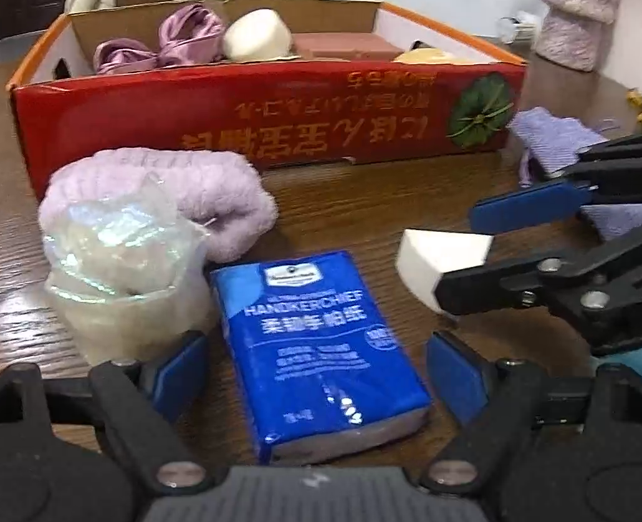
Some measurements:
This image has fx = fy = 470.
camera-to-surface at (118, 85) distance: 20 centimeters
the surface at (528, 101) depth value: 46 centimeters
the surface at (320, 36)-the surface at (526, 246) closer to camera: The surface at (526, 246)
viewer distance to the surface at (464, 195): 28 centimeters
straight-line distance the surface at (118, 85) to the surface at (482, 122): 24 centimeters
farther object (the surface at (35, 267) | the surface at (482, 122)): The surface at (482, 122)
